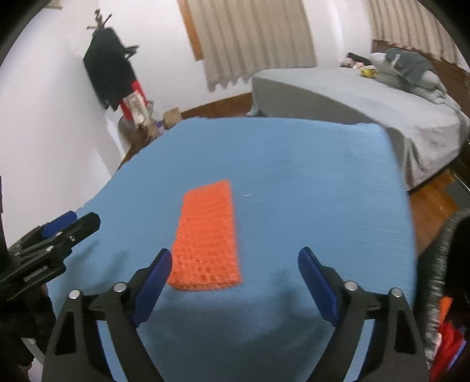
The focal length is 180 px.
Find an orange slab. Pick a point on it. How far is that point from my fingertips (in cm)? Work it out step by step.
Where the fingertips would meet: at (236, 250), depth: about 12.9 cm
Orange slab: at (207, 235), depth: about 17.3 cm
Ahead = object depth - fingertip depth = 17.3 - 12.9 = 4.4 cm
Right of the fingertips: about -2.8 cm
Down from the fingertips: about -0.2 cm
Straight-line distance = sqrt(ahead^2 + right^2 + down^2) = sqrt(4.4^2 + (-2.8)^2 + (-0.2)^2) = 5.2 cm
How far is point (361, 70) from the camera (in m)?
1.152
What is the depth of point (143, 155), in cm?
42.2
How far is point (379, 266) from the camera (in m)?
0.116
